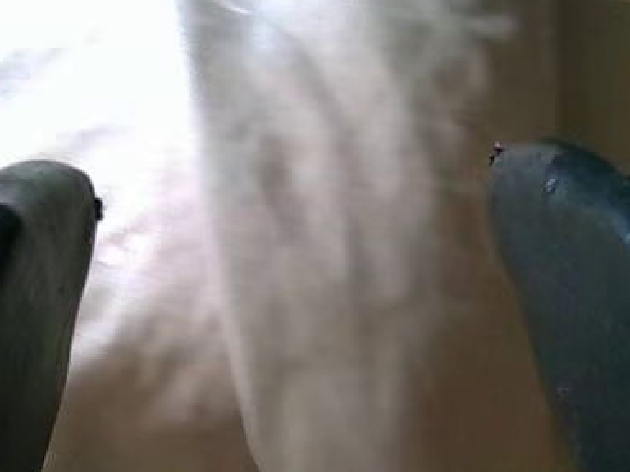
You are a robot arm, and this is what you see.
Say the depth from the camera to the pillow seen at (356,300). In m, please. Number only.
0.155

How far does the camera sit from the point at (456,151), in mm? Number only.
176

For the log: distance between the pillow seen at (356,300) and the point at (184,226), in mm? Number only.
47

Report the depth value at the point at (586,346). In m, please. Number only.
0.074

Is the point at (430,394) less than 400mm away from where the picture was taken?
Yes

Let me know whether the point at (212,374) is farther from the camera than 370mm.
No

